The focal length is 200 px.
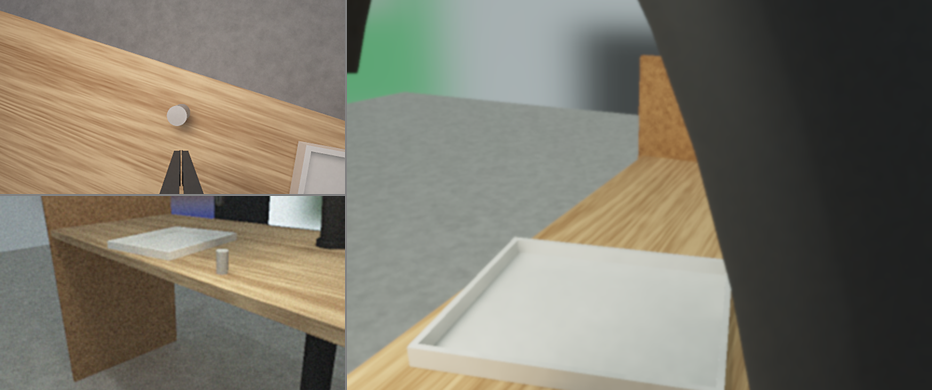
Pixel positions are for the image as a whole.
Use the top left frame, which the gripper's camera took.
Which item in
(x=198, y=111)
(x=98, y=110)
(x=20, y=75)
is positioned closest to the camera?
(x=198, y=111)

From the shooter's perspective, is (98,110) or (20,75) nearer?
(98,110)

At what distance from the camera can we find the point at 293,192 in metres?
0.26

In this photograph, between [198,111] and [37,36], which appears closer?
[198,111]

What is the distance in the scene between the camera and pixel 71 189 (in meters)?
0.34

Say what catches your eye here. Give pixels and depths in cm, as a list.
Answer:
- cylinder (178, 115): 25.1 cm

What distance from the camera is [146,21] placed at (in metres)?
1.11

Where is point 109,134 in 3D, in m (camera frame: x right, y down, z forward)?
(-0.101, 0.061, 0.321)

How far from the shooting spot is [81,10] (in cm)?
117.7

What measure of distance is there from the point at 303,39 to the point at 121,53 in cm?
101.1

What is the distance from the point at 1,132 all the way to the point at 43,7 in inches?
45.93

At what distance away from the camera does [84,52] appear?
1.074 feet

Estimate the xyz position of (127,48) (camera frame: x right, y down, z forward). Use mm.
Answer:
(-257, -280, 1129)

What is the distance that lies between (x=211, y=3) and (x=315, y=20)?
536mm

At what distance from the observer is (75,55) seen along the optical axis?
13.01 inches

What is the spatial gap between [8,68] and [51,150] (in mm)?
164

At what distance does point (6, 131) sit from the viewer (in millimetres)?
356

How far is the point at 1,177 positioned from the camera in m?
0.36
